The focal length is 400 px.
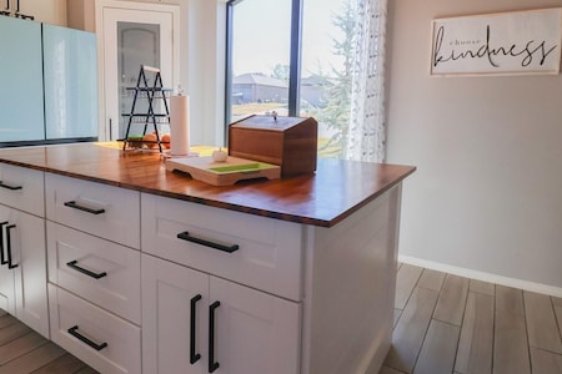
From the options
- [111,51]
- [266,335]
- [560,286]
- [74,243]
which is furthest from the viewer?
[111,51]

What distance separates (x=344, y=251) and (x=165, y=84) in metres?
3.04

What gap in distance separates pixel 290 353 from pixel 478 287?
211 centimetres

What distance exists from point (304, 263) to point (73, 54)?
3.14m

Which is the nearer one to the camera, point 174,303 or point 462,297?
point 174,303

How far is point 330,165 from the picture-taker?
1.79 meters

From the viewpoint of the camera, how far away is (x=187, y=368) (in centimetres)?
132

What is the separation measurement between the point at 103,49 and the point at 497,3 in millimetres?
3196

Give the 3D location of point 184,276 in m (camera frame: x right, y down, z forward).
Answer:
(-0.30, 0.27, 1.25)

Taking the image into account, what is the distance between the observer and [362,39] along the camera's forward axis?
116 inches

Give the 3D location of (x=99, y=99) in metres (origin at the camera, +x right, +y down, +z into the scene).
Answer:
(-1.68, -0.82, 3.56)

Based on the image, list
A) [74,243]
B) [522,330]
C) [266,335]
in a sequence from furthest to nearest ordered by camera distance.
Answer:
[522,330]
[74,243]
[266,335]

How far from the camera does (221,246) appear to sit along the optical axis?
1.12m

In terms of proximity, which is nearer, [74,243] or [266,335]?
[266,335]

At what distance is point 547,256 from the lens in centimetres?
264

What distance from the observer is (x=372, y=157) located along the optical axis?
9.81 feet

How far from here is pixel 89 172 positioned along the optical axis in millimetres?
1443

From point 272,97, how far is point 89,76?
65.3 inches

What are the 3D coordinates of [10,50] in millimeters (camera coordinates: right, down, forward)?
(-1991, -1007, 2791)

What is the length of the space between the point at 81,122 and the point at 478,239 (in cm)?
330

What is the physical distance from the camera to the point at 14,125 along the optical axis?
9.53ft

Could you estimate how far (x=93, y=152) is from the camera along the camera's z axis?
1979 millimetres
